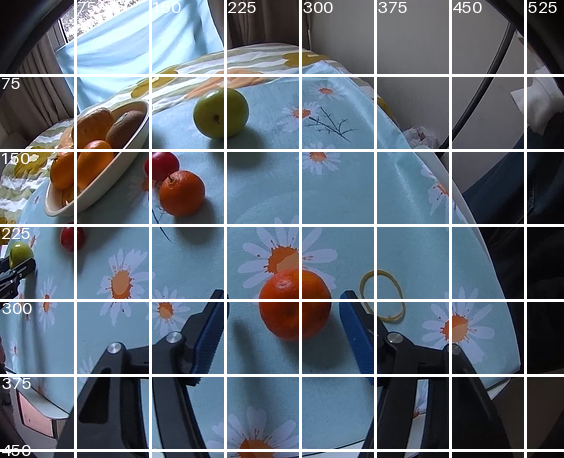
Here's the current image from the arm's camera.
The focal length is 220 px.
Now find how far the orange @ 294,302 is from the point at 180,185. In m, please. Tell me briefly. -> About 0.112 m apart.
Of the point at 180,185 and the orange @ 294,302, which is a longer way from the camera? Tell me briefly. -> Farther: the point at 180,185
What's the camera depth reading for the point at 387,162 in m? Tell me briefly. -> About 0.176 m from the camera.
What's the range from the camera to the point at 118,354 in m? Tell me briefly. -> Approximately 0.055 m.
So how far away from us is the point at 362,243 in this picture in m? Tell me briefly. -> Maybe 0.145 m.
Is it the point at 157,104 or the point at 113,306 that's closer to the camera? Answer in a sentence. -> The point at 113,306 is closest.
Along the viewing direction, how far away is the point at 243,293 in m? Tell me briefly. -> Roughly 0.134 m from the viewpoint.
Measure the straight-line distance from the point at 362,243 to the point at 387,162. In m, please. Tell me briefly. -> ~0.092 m
